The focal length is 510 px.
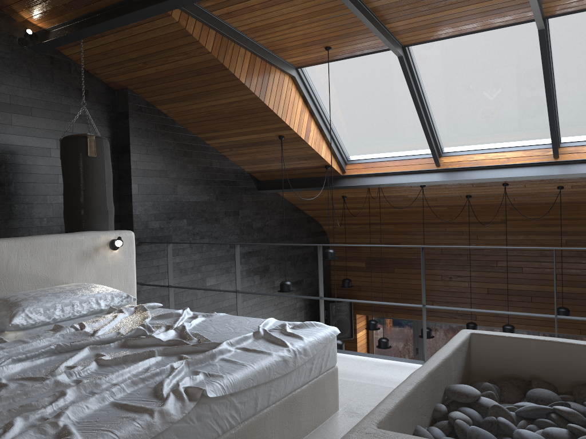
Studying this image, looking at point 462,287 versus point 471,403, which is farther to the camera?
point 462,287

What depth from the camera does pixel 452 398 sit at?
2.11 metres

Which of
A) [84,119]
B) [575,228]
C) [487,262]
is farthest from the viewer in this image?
[487,262]

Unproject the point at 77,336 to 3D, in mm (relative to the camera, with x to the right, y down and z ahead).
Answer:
(-1077, 590, 2536)

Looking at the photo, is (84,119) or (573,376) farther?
(84,119)

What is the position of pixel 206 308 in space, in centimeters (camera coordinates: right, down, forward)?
(-113, 118, 664)

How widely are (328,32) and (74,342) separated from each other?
3.80 meters

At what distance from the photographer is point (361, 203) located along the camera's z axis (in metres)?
7.94

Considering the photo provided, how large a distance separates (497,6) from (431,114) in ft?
5.55

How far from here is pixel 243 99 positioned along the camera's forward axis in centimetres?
544

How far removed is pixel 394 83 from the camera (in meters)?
5.78

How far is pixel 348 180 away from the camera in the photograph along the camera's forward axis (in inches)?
273

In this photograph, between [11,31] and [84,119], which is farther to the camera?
[84,119]

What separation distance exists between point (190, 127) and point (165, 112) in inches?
15.2

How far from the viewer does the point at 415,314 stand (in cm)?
876

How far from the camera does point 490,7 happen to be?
4392 millimetres

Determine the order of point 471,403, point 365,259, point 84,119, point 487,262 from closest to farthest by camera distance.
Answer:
point 471,403 < point 84,119 < point 487,262 < point 365,259

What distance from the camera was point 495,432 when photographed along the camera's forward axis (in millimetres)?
1896

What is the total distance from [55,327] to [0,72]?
301cm

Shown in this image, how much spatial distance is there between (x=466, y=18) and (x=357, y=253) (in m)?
5.31

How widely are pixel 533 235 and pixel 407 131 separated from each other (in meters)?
2.91

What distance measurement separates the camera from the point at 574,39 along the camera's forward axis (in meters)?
4.71

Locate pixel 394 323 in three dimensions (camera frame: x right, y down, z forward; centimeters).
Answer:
(190, 196, 947)
